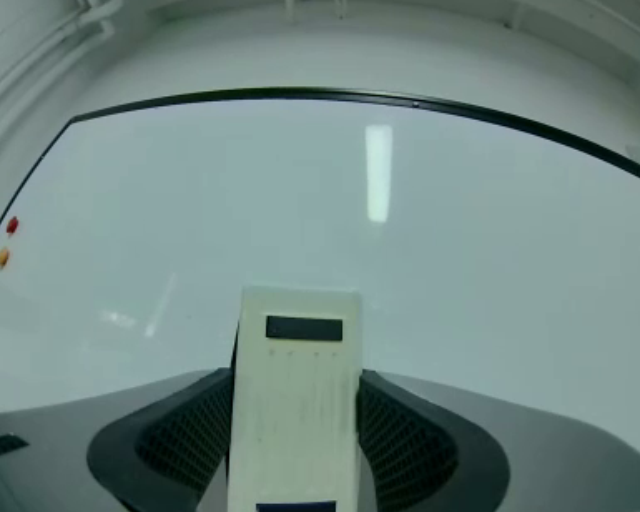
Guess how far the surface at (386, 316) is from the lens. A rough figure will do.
Roughly 0.13 metres.
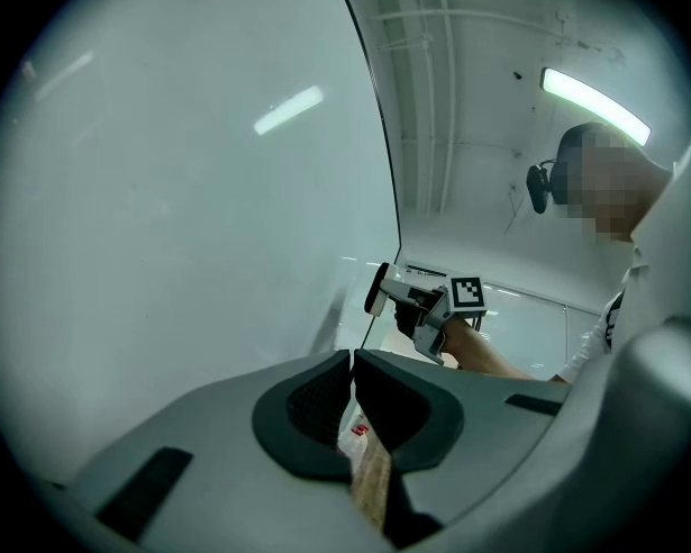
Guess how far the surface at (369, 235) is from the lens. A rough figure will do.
Roughly 0.46 metres.
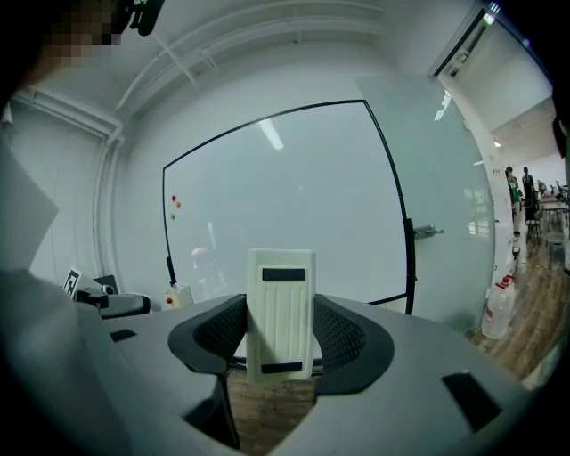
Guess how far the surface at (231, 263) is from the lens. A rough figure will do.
Roughly 0.57 metres.
